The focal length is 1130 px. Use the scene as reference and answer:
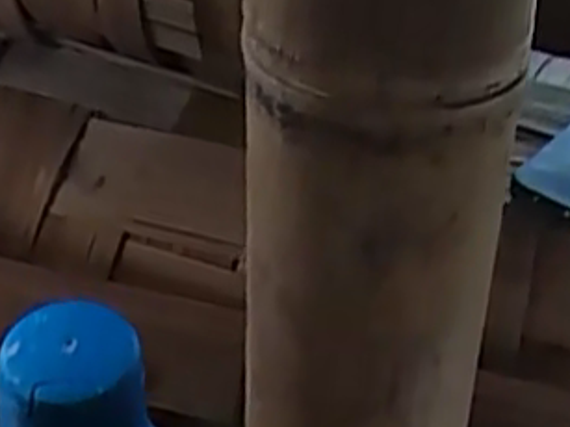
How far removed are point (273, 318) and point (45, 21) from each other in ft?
0.574

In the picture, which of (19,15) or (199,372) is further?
(199,372)

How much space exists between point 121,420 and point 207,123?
19.5 centimetres

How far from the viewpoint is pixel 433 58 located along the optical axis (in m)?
0.294

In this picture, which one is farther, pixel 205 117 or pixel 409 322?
pixel 205 117

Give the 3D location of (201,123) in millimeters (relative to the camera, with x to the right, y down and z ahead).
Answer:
(-42, -45, 571)

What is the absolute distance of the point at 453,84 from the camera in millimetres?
301

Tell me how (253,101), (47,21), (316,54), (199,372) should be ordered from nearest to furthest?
(316,54)
(253,101)
(47,21)
(199,372)

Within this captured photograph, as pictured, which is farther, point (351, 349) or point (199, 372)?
point (199, 372)

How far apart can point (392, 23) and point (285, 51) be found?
39 millimetres

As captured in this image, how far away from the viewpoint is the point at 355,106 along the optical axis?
0.976 ft

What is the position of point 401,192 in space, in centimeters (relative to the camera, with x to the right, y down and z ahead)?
(3.3, -0.6, 31.5)

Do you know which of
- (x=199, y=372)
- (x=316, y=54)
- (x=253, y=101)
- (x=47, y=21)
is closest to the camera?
(x=316, y=54)

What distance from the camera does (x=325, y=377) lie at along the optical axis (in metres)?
0.366

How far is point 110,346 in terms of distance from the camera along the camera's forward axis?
413 mm

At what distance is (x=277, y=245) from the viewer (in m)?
0.361

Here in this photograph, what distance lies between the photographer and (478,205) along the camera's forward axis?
12.56 inches

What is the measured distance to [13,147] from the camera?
22.95 inches

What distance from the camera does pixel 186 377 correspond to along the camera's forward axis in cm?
52.8

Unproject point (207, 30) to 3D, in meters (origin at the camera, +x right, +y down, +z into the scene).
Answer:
(-0.032, -0.074, 0.460)

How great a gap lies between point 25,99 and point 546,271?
11.07 inches

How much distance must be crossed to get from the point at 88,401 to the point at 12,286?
0.519 feet

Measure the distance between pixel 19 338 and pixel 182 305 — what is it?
132mm
